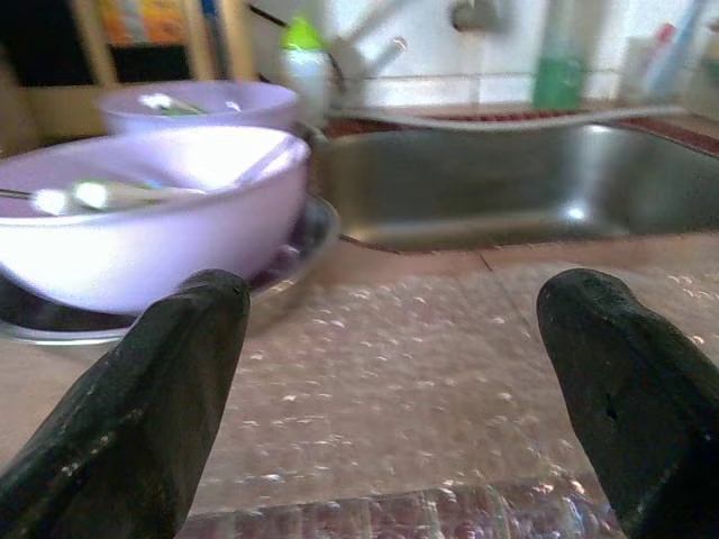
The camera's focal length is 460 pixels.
Operator: Where along the depth axis is the surface at 157,286, counting from the camera?
Robot: Roughly 6.6 inches
Operator: What depth would a depth sensor at the camera report for the surface at 434,448?
Robot: Roughly 5.8 inches
Operator: Can you tell how far the surface at 281,282 is from the camera?
Robot: Roughly 7.0 inches
Operator: Estimate the camera's range to the surface at 647,438.
Robot: Roughly 2.5 inches
Operator: How distant is the surface at 90,471 from the surface at 434,448?
Robot: Roughly 4.5 inches
Operator: Okay, the surface at 454,410 versus the surface at 606,206: which one's closer to the camera?
Robot: The surface at 454,410
Operator: The surface at 647,438 from the surface at 606,206, distance?
Robot: Roughly 22.6 inches
Operator: The surface at 281,282 to the surface at 157,286, how far?
Robot: Roughly 1.8 inches
